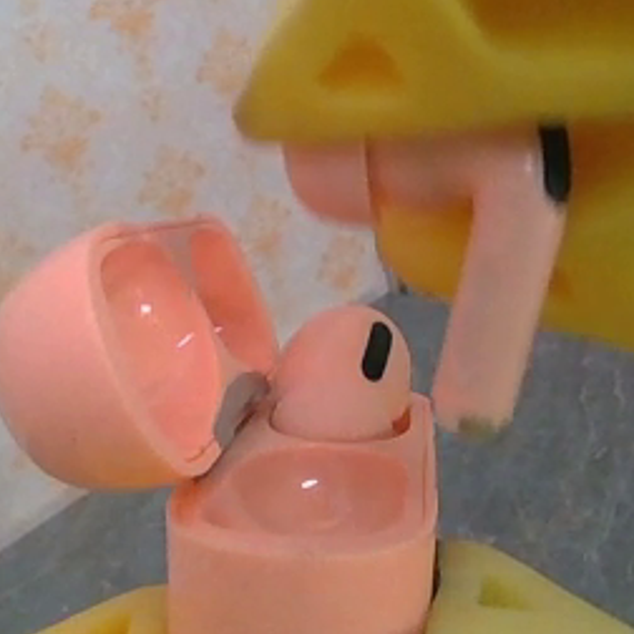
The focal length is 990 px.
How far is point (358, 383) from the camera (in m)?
0.083
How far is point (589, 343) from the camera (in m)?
0.689
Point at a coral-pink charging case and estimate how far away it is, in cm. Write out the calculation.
Pixel: (132, 413)
Opposite edges: (91, 233), (173, 481)
Size in pixels = sqrt((173 - 91)**2 + (481 - 233)**2) = 261 px
True size ~ 2.0 cm
Depth = focal length * true size / size in pixels = 990 * 2.0 / 261 = 7.6 cm
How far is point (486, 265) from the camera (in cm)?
7.2
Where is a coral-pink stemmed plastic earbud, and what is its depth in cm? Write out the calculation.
Pixel: (345, 391)
Opposite edges: (337, 441), (351, 309)
Size in pixels = sqrt((351 - 337)**2 + (441 - 309)**2) = 133 px
True size ~ 1.2 cm
Depth = focal length * true size / size in pixels = 990 * 1.2 / 133 = 8.9 cm
